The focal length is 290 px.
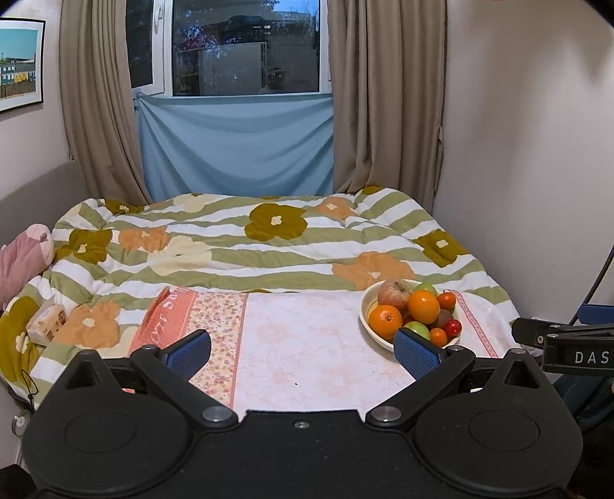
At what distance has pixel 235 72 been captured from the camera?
4.288 feet

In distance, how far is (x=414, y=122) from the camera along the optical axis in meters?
1.349

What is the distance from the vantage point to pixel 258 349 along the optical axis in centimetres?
45.8

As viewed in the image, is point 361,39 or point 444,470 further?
point 361,39

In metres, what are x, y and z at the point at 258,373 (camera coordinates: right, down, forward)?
(-0.067, 0.165, 0.418)

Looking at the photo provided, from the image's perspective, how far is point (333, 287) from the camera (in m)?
0.879

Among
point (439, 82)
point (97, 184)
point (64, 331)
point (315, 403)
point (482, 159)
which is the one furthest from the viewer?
point (97, 184)

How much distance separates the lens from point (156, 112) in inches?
52.16

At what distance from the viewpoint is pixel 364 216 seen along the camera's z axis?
4.441 ft

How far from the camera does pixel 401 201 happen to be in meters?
1.280

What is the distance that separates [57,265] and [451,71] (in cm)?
206.3

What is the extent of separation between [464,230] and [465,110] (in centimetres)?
63.7

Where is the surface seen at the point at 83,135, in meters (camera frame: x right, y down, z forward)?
(-1.250, -0.750, 1.150)

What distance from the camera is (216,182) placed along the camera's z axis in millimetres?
1606

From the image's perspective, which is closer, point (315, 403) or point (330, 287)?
point (315, 403)

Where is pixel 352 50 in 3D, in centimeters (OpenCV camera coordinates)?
(24.3, -104.1, 107.8)

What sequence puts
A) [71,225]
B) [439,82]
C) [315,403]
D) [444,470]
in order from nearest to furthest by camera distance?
1. [444,470]
2. [315,403]
3. [71,225]
4. [439,82]

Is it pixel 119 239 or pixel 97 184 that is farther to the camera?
pixel 97 184

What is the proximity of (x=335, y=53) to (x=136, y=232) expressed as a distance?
4.136 ft

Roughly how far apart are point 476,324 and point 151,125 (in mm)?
1777

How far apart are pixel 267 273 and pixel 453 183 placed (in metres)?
1.135

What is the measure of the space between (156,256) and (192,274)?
0.200 metres

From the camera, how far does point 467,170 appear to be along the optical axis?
121.6cm
